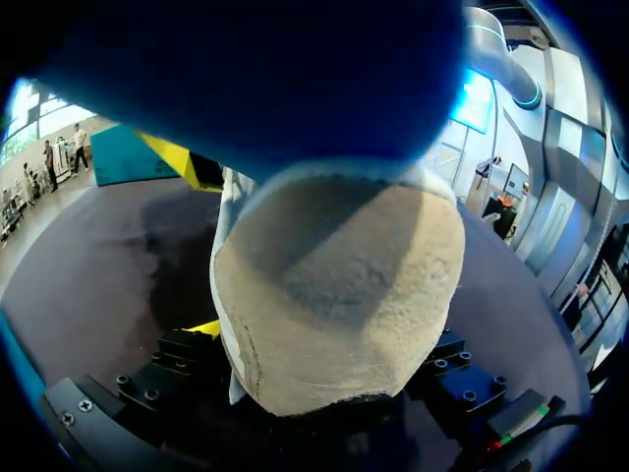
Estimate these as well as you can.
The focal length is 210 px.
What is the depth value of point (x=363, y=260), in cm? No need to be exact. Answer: 4 cm.
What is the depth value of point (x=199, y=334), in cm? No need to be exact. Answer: 7 cm.
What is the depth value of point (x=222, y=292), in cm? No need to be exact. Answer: 5 cm.
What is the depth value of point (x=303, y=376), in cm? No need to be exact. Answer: 5 cm.
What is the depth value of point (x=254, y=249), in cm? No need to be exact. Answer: 5 cm.
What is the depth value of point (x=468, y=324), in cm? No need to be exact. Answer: 14 cm.
